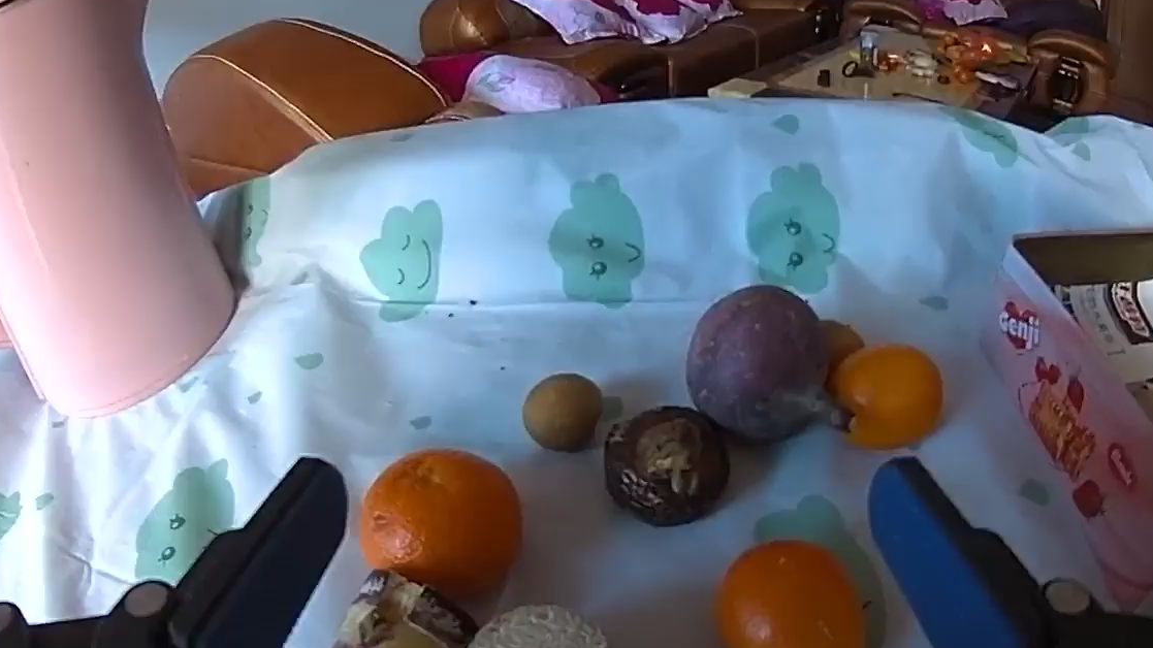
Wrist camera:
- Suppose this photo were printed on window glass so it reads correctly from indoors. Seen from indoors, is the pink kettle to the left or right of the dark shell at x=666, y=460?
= left
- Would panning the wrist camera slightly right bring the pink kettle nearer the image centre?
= no
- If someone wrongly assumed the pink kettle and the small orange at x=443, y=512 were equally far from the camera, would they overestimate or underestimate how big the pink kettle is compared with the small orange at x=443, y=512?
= underestimate
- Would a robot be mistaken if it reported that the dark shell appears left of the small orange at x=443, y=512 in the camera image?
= yes
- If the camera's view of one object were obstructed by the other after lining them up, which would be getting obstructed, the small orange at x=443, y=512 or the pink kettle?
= the pink kettle
